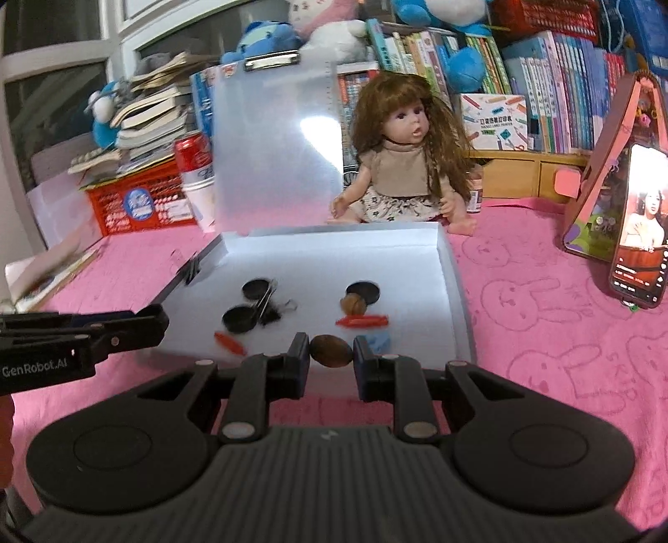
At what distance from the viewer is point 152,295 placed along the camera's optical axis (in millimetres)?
370

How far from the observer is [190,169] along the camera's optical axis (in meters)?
0.467

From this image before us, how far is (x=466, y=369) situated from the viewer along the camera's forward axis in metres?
0.082

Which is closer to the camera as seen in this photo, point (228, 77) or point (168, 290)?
point (168, 290)

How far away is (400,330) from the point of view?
0.845 feet

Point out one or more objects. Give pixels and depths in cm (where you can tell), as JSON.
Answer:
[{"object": "phone", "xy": [639, 226]}, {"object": "black disc", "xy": [239, 319], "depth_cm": 28.4}, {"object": "brown walnut", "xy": [331, 350]}]

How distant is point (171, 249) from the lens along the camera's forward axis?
49.5 cm

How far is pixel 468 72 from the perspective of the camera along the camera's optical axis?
0.382 meters

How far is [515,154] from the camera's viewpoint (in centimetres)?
42.4

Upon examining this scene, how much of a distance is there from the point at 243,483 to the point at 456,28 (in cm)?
62.7

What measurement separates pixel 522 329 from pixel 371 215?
29.1cm

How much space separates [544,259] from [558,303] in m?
0.086

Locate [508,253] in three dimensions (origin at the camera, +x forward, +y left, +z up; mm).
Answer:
(338, -219, 15)

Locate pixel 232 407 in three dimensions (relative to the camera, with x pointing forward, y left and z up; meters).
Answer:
(0.064, 0.022, -0.033)

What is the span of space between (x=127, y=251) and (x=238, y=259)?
1.027ft

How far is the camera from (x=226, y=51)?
656mm

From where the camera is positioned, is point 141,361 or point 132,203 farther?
point 132,203

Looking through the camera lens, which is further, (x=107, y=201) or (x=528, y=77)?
(x=107, y=201)
